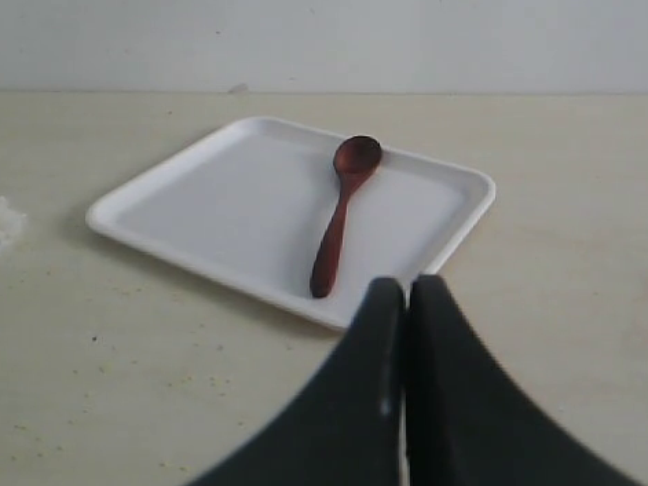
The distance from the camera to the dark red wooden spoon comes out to 556 mm.
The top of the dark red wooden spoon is 16 mm above the tabletop.
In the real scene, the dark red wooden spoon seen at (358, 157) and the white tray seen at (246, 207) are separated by 99 mm, point to point.
